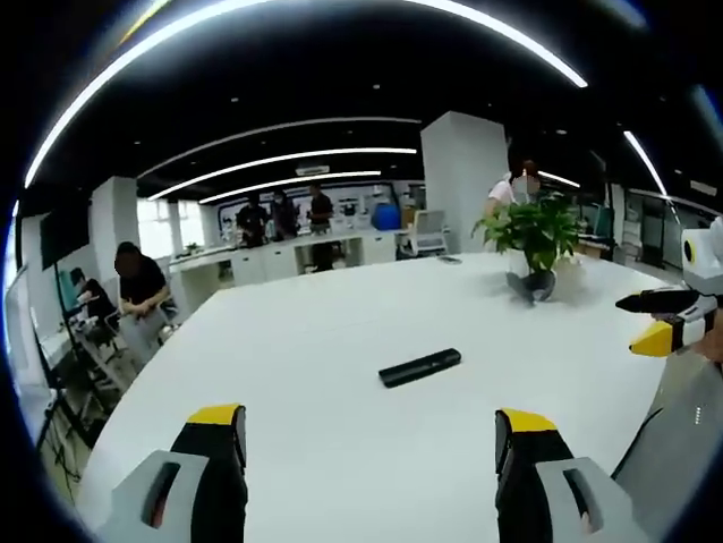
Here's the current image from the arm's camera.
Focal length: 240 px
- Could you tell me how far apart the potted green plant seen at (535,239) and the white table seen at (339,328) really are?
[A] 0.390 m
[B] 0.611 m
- B
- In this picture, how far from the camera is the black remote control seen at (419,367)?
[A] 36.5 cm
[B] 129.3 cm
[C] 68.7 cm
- A
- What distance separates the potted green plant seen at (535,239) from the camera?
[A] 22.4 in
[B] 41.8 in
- A
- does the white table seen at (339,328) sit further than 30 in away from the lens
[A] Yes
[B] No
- B
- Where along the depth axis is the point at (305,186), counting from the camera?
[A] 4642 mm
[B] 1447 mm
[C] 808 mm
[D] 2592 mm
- A
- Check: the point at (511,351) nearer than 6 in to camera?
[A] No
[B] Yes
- A
